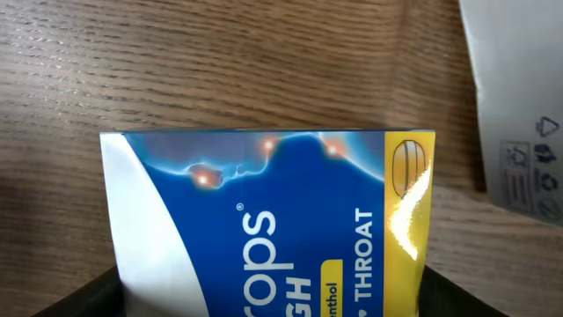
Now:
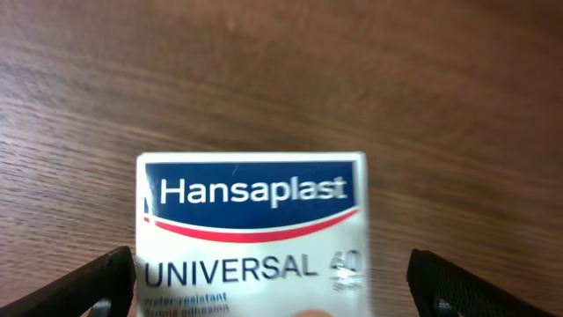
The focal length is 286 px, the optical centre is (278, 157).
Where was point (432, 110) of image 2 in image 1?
out of view
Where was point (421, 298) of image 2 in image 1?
on the gripper
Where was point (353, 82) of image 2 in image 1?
out of view
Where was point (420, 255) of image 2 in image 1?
on the gripper
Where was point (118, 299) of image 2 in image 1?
on the gripper
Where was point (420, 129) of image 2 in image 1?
out of view
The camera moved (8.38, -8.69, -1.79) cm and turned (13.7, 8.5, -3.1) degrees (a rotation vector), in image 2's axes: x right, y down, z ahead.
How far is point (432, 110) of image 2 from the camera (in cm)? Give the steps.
Match in image 1: out of view, so can't triangulate
Estimated depth: about 16.0 cm
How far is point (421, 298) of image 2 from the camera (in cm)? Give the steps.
Match in image 1: it moves with the camera, so can't triangulate
Estimated depth: about 8.8 cm
